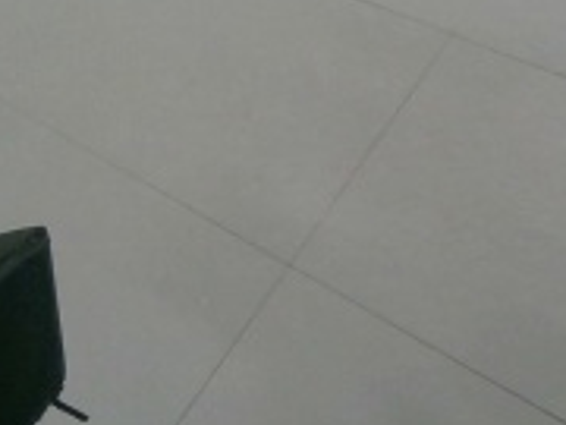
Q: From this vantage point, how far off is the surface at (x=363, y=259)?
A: 18.9 centimeters
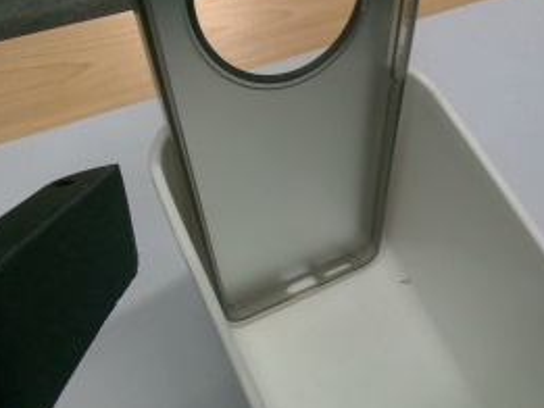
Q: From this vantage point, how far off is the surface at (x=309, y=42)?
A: 32.1 centimeters
